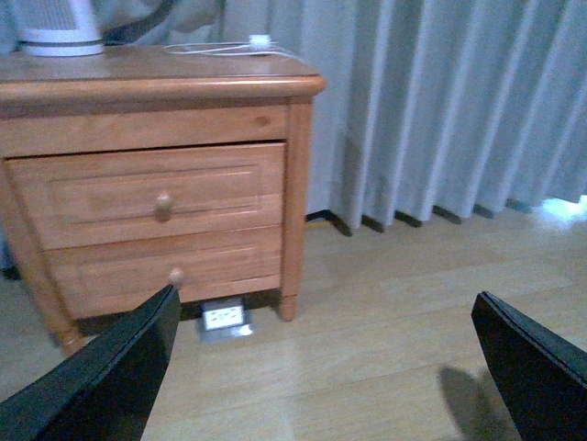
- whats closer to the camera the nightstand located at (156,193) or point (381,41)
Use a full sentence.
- Comparing how far the nightstand located at (156,193) and point (381,41) are from the camera, the nearer is the nightstand located at (156,193).
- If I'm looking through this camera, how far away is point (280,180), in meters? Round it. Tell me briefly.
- Point (280,180) is at a depth of 0.56 meters.
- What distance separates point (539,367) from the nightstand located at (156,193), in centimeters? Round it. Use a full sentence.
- The straight-line distance between point (539,367) and the nightstand located at (156,193) is 51 centimeters.
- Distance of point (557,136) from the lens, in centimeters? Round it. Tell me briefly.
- Point (557,136) sits 105 centimeters from the camera.
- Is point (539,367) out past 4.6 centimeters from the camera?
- Yes.
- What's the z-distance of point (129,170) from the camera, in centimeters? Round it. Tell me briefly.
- The range from the camera to point (129,170) is 49 centimeters.
